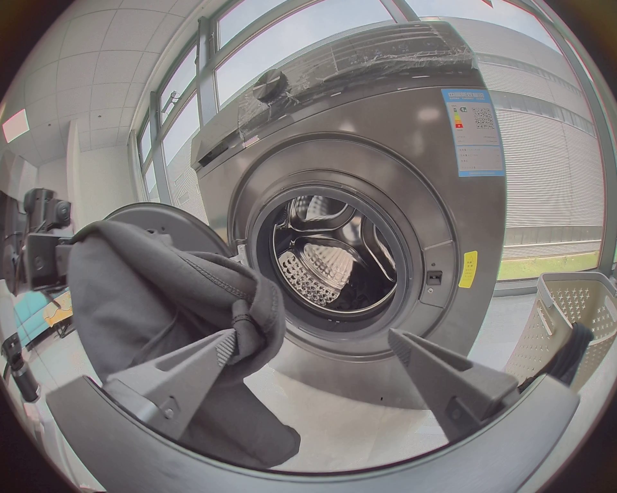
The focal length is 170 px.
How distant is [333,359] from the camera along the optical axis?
0.355 meters

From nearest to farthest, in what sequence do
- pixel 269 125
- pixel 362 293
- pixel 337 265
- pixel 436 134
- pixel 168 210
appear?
pixel 436 134
pixel 269 125
pixel 168 210
pixel 362 293
pixel 337 265

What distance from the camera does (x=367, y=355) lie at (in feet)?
1.015

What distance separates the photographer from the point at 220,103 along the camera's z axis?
1.044 m

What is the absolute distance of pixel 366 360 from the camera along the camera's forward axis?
312 millimetres

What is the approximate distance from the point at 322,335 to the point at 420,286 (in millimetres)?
238

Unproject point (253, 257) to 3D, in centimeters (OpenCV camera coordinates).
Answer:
(-12.6, 2.7, 36.5)

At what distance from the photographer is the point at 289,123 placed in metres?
0.213

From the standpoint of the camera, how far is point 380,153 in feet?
0.598

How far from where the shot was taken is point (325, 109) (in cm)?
18.5

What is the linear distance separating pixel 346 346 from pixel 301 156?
380 mm

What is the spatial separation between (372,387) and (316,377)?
17.5 cm

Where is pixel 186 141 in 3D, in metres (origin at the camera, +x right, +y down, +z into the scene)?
(-1.351, -1.149, 1.387)

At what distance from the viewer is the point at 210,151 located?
0.301 metres

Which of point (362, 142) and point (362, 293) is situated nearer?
point (362, 142)

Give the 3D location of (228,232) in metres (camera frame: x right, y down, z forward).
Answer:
(-0.192, -0.032, 0.374)

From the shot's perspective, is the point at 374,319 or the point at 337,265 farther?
the point at 337,265

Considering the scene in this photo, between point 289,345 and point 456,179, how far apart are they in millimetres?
508

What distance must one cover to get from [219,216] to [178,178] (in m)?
2.036

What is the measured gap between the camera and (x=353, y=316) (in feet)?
1.197

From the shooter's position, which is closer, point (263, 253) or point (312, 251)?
point (263, 253)

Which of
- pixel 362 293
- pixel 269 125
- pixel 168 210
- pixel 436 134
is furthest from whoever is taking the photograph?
pixel 362 293

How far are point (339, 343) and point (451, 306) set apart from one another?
0.239 metres
